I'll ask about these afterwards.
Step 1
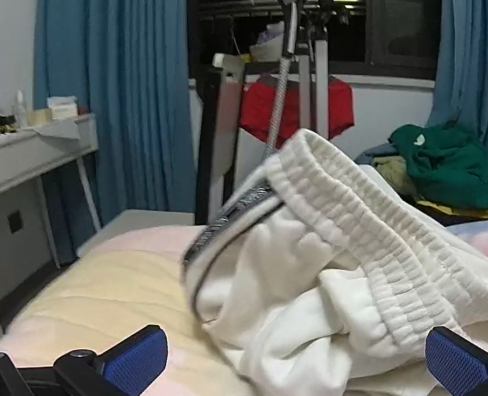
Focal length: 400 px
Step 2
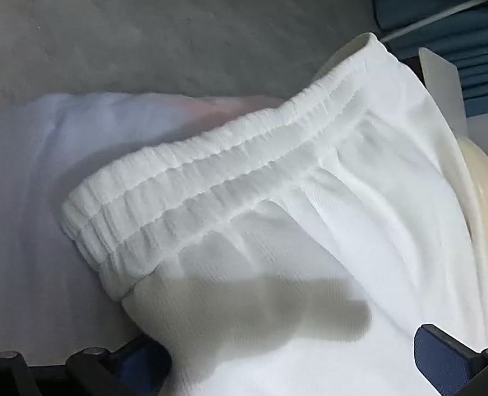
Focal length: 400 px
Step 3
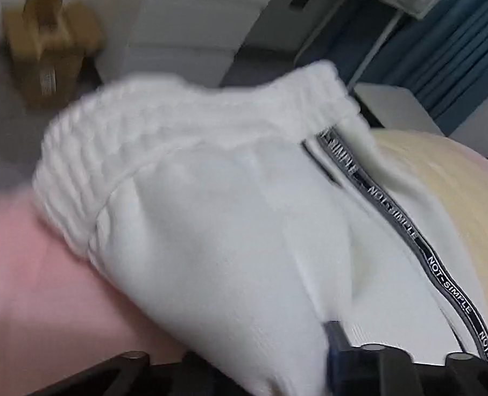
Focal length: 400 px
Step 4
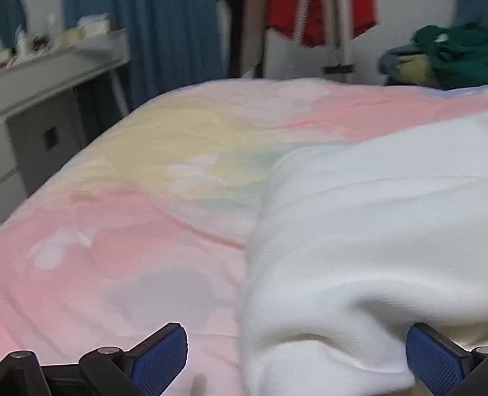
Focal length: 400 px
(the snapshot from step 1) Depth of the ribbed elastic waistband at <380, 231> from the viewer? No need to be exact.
305 millimetres
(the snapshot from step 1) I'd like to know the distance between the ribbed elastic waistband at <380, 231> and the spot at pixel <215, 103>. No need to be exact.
934 millimetres
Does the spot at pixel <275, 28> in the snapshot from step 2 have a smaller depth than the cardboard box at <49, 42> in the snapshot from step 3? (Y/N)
N
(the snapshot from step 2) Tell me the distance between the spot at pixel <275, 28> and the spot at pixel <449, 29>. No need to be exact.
1068 millimetres
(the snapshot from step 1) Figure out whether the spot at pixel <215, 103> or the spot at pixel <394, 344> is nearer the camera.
the spot at pixel <394, 344>
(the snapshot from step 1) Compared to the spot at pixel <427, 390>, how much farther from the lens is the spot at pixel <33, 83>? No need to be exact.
1705 millimetres
